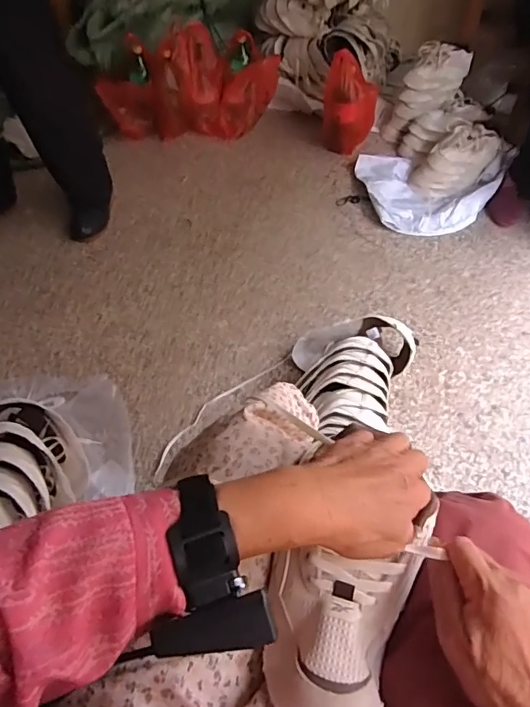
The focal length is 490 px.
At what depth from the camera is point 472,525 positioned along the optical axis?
1.376 feet

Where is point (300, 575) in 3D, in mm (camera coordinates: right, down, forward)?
(28, 173, 382)

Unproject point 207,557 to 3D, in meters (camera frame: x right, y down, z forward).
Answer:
(-0.032, 0.113, 0.271)

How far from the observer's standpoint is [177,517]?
27.4 centimetres

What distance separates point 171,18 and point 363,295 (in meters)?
1.063

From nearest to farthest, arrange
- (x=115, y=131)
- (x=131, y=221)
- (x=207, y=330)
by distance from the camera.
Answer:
(x=207, y=330) < (x=131, y=221) < (x=115, y=131)

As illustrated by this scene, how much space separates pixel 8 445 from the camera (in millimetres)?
791

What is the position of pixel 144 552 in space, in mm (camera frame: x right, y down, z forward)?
(-64, 106, 260)

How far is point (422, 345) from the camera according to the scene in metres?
1.079

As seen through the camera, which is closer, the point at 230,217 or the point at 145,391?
the point at 145,391

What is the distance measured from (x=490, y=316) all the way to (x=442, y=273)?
170mm

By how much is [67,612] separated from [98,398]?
75.6 centimetres

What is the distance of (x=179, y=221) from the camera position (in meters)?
1.322

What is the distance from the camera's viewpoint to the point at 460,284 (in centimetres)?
120.2

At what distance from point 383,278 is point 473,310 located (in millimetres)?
222

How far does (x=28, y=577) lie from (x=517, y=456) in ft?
2.959

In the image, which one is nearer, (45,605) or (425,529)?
(45,605)

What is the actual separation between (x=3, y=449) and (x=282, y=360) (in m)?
0.546

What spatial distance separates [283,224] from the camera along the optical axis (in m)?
1.338

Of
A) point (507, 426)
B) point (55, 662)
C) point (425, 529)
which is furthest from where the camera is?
point (507, 426)

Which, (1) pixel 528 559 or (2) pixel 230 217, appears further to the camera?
(2) pixel 230 217

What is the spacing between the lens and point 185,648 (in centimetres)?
27.7

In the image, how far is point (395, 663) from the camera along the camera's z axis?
0.380 m
